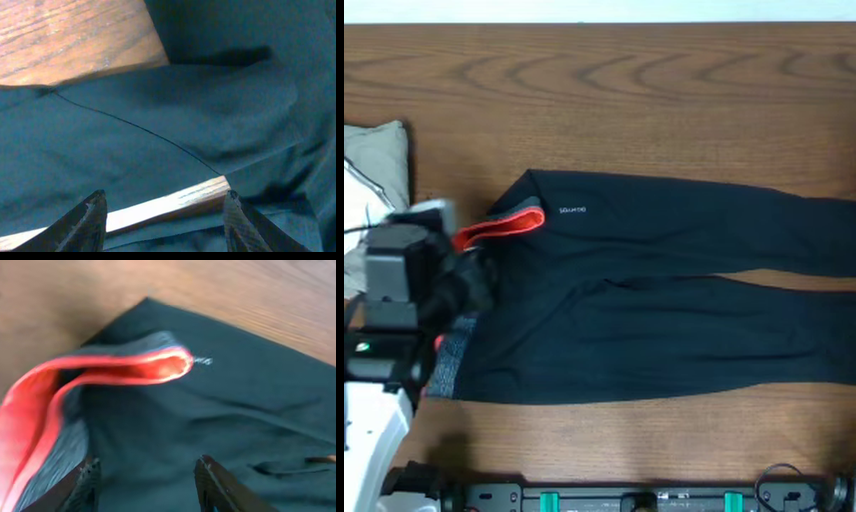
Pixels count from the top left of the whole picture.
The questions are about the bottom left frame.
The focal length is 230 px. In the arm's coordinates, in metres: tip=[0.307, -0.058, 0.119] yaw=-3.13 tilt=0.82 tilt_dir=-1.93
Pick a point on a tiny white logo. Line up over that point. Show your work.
Tiny white logo: at (203, 359)
Where the gripper would land: (96, 459)
Error right in the picture ≈ 0.122 m
Error up in the picture ≈ 0.120 m
Picture right, in the arm's axes = (cos(yaw), sin(yaw)) = (cos(-3.13), sin(-3.13)) = (-1.000, -0.012)
Picture up, in the arm's axes = (-sin(yaw), cos(yaw)) = (0.012, -1.000)
Move = error right × picture right + error up × picture up = 0.122 × (-1.000, -0.012) + 0.120 × (0.012, -1.000) = (-0.121, -0.121) m
Goal = tip + move = (0.307, -0.058) + (-0.121, -0.121) = (0.186, -0.179) m
Distance to move = √((-0.121)² + (-0.121)²) = 0.171 m
Already lined up (within 0.02 m)? 0.171 ≥ 0.02, so no
